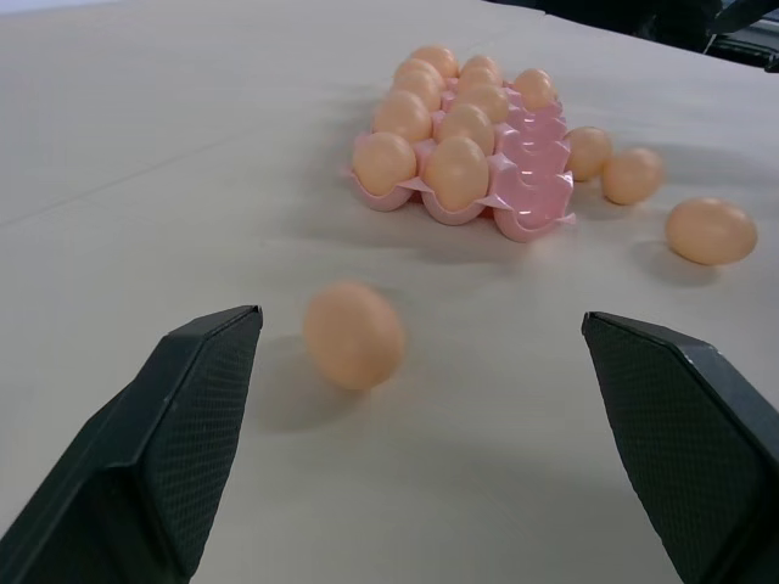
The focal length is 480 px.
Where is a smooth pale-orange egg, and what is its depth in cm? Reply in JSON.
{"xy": [710, 231], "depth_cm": 25.2}
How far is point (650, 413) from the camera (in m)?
0.077
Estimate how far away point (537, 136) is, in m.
0.293
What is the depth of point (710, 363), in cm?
7.1
